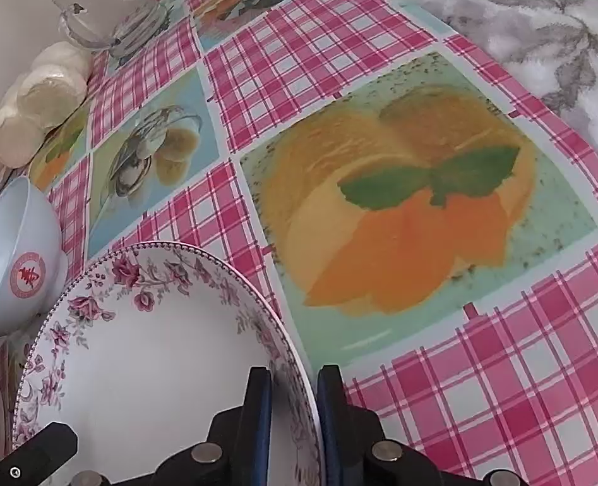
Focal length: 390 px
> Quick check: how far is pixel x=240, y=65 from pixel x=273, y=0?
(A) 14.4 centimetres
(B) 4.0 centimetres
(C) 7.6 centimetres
C
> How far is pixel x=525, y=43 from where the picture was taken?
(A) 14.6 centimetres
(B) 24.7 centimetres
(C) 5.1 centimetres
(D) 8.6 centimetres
A
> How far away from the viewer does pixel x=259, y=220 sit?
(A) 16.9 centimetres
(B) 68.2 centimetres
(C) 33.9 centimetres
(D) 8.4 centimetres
A
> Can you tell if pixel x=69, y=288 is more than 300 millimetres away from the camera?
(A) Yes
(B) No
B
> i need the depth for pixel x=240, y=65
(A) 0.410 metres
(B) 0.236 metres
B
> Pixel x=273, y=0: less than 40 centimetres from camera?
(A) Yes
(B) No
A
